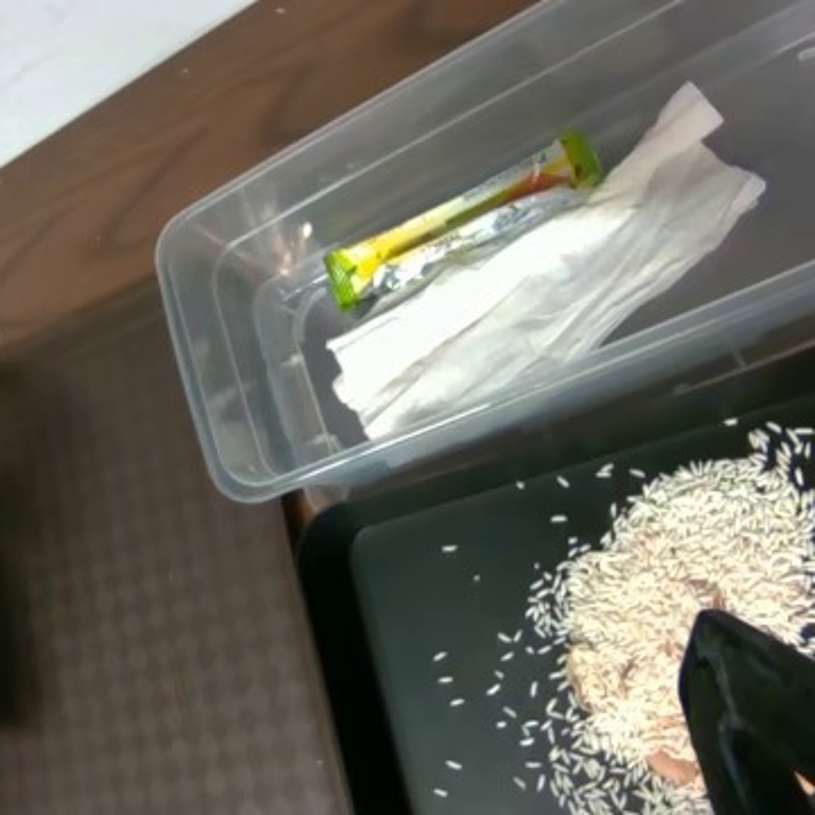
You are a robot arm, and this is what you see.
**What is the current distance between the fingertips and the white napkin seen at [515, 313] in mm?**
275 millimeters

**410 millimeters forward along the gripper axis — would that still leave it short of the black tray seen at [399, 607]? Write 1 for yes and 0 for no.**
0

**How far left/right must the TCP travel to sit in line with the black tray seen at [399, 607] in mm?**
41 millimeters to the right

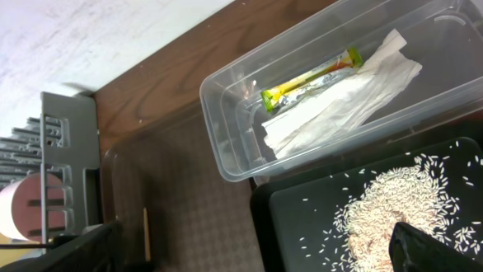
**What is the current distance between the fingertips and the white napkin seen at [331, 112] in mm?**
276 millimeters

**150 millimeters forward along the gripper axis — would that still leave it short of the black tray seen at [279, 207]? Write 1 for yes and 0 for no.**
1

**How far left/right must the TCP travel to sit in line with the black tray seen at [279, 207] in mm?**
32 millimeters to the right

